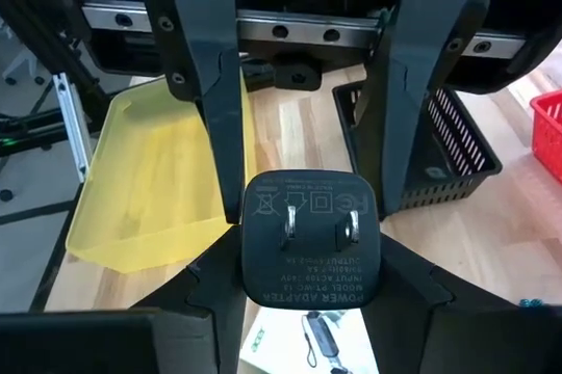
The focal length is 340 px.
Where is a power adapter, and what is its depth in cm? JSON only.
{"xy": [305, 241], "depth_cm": 7.5}
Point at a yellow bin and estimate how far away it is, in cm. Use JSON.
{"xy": [151, 178], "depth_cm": 44.1}
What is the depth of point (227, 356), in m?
0.07
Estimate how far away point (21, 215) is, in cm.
181.0
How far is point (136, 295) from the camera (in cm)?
34.0
